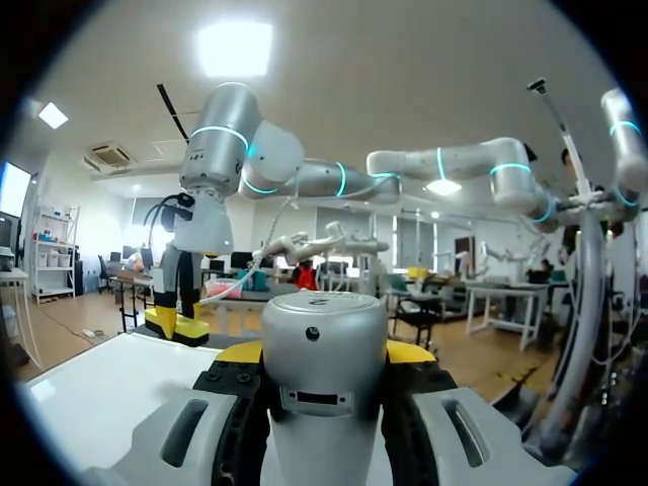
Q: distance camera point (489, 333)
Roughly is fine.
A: Roughly 249 cm from the viewpoint.
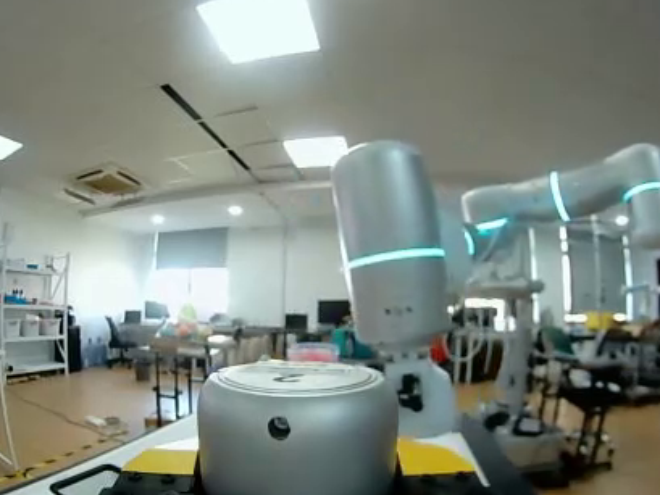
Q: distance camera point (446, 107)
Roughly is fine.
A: Roughly 254 cm from the viewpoint.
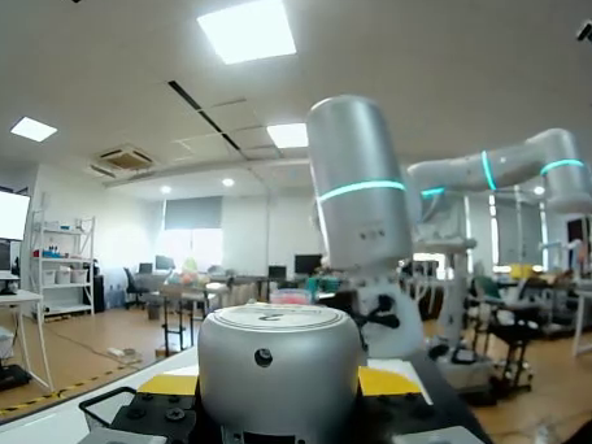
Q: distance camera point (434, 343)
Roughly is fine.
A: Roughly 204 cm from the viewpoint.
